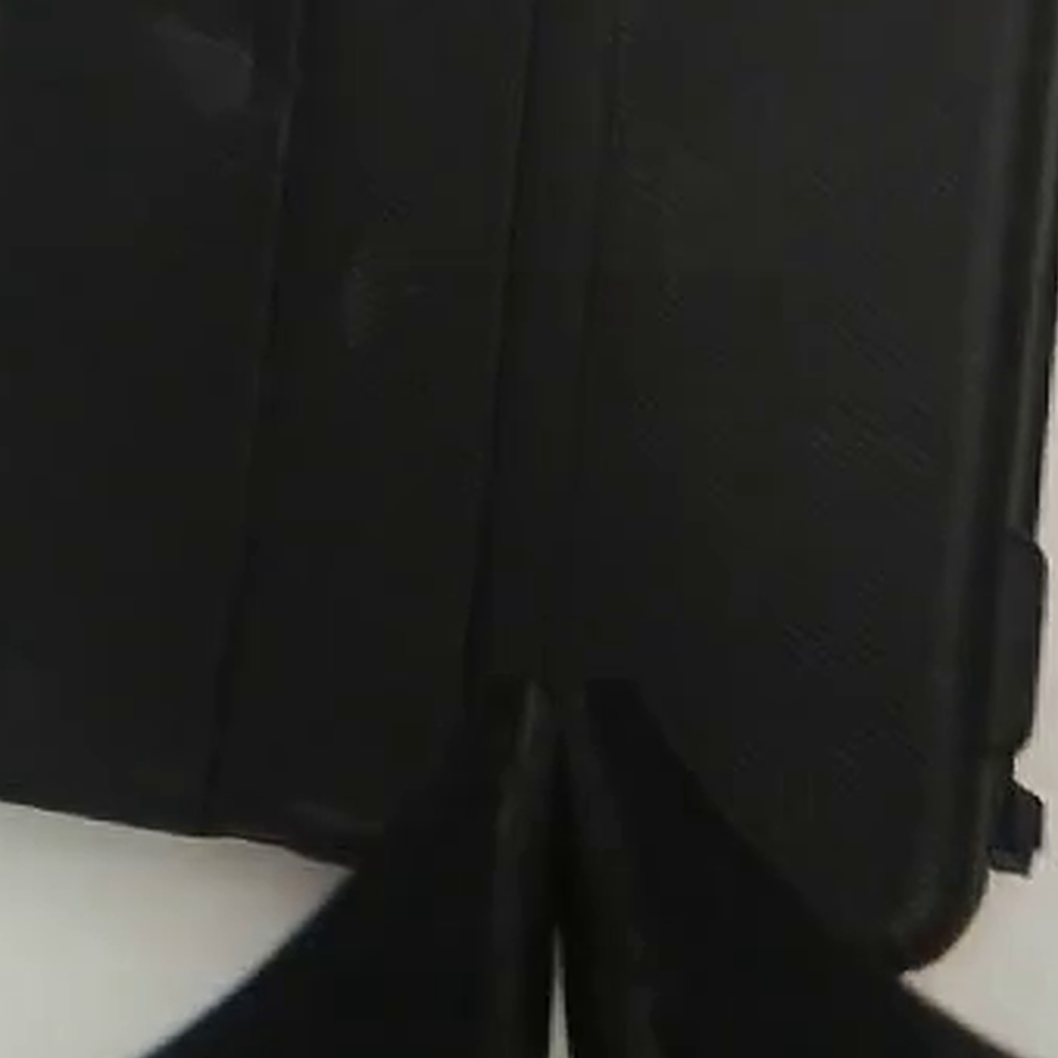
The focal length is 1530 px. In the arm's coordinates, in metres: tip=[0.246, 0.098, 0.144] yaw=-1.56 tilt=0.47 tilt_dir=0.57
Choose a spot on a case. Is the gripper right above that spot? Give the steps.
Case: at (475, 241)
Going straight down, the gripper lands at: (716, 721)
Error right in the picture ≈ -0.039 m
Error up in the picture ≈ 0.071 m
Picture right, in the arm's axes = (cos(yaw), sin(yaw)) = (cos(-1.56), sin(-1.56)) = (0.011, -1.000)
Picture up, in the arm's axes = (-sin(yaw), cos(yaw)) = (1.000, 0.011)
Move = error right × picture right + error up × picture up = -0.039 × (0.011, -1.000) + 0.071 × (1.000, 0.011) = (0.071, 0.040) m
Target = tip + move = (0.246, 0.098) + (0.071, 0.040) = (0.317, 0.138) m
Distance to move = √(0.071² + 0.040²) = 0.081 m
Lined up (within 0.02 m)? 0.081 ≥ 0.02, so no
